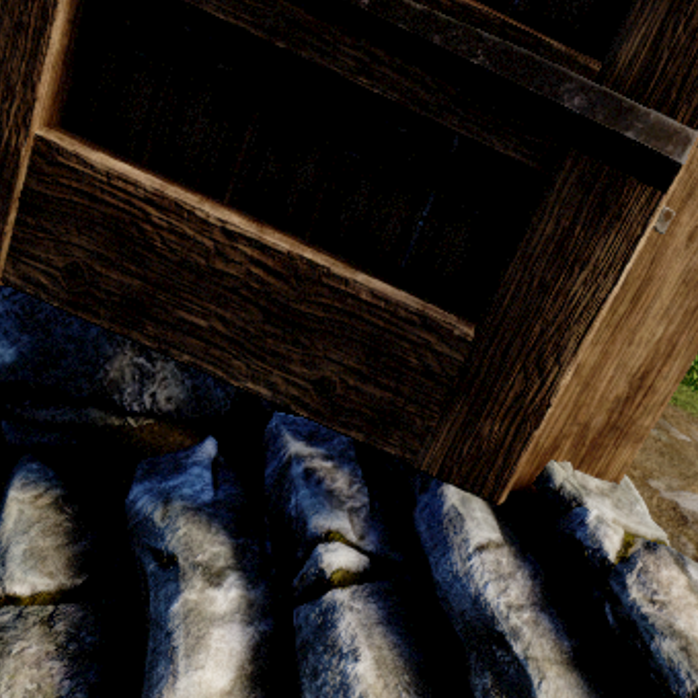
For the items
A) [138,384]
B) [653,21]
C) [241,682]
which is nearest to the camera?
[653,21]

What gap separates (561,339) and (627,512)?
72 centimetres

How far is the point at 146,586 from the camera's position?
158 cm

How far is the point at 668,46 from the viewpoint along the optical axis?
3.66 ft

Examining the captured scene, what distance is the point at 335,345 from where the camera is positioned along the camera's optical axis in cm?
144

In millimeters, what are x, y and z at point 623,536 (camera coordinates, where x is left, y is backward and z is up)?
(-708, -1590, -483)

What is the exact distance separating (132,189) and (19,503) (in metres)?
0.86

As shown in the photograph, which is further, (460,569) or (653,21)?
(460,569)

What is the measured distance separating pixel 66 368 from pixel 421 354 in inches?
40.6

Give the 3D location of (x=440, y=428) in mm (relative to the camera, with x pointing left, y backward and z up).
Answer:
(-211, -1438, -175)

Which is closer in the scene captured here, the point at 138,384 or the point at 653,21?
the point at 653,21

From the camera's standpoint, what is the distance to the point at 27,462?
1.91 metres

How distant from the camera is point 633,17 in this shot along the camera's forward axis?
3.67 feet

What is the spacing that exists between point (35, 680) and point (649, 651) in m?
1.25

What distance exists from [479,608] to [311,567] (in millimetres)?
413

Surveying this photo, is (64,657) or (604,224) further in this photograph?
(64,657)

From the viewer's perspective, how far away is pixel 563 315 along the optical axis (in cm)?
130

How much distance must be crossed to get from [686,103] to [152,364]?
1.53 m

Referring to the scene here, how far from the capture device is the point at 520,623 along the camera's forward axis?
1380mm

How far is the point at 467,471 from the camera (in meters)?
1.45

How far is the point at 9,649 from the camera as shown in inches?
57.9

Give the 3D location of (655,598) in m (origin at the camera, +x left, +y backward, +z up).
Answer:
(-0.70, -1.40, -0.57)

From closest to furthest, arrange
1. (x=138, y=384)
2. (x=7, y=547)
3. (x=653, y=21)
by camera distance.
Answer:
(x=653, y=21)
(x=7, y=547)
(x=138, y=384)
